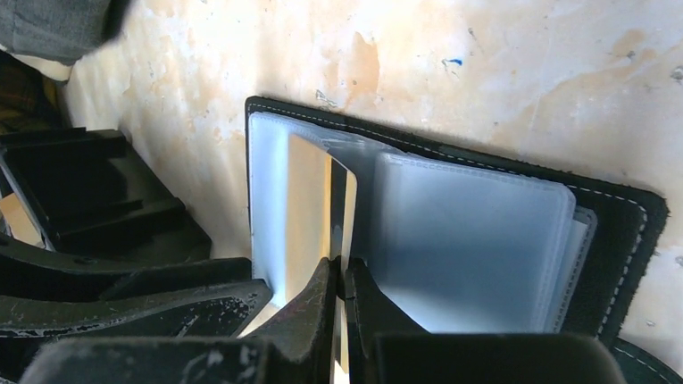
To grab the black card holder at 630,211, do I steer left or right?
right

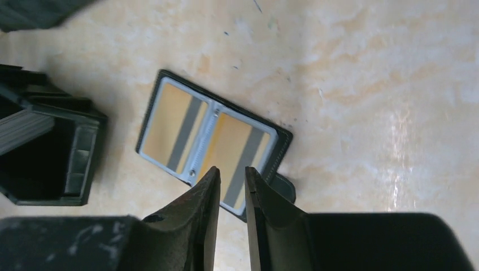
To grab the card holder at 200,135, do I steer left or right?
left

